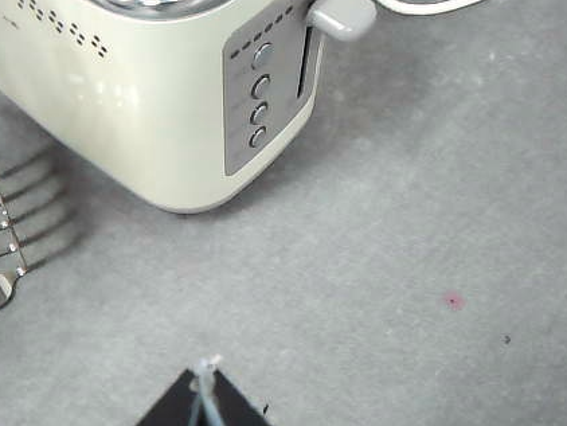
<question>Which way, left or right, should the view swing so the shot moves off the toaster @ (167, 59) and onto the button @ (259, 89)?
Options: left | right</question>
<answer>right</answer>
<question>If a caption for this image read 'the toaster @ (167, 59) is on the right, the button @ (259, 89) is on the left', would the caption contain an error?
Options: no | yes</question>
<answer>yes</answer>
